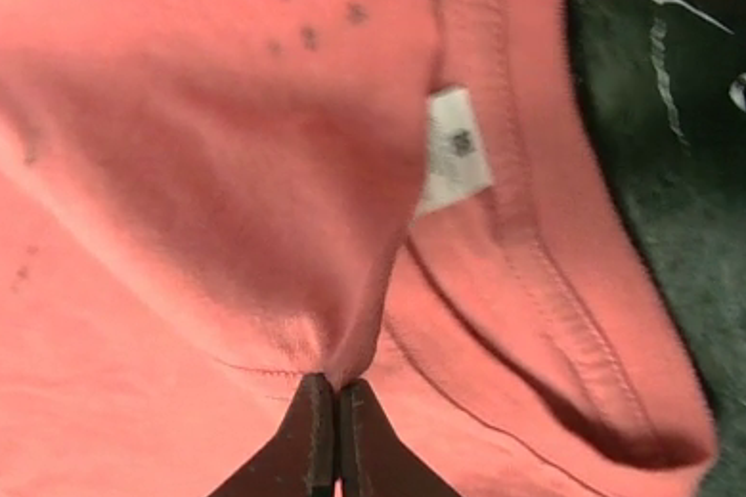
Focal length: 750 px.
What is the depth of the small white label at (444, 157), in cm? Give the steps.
Real span ≈ 2.7 cm
Opposite edges: (430, 98), (454, 200)
Apparent span = sqrt((454 - 430)^2 + (200 - 98)^2) = 105 px
Distance = focal length * real span / apparent span = 750 * 2.7 / 105 = 19.3 cm
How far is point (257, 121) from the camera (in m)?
0.209
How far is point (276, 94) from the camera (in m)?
0.207
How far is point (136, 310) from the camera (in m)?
0.292
